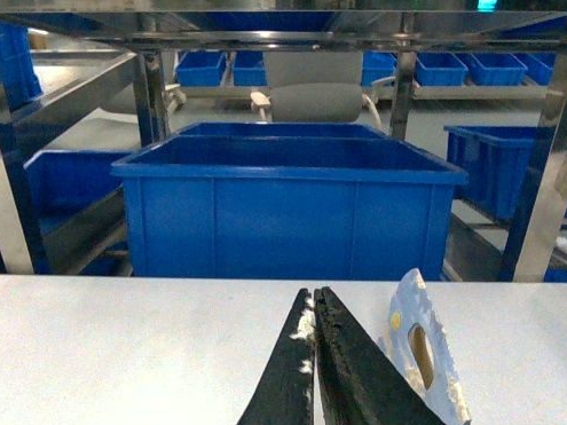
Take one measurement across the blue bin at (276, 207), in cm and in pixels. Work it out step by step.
Physical size ≈ 43.3 cm
Edges: (127, 204), (450, 211)
Size in pixels = √((450 − 127)² + (211 − 204)²) = 323 px
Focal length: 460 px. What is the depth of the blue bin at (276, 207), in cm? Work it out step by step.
Depth = focal length × physical size ÷ size in pixels = 460 × 43.3 ÷ 323 = 61.7 cm
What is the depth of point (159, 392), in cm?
42.2
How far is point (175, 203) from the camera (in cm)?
61.5
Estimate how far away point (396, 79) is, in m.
1.190
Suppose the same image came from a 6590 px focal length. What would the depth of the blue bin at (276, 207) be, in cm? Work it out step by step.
Depth = focal length × physical size ÷ size in pixels = 6590 × 43.3 ÷ 323 = 883.4 cm
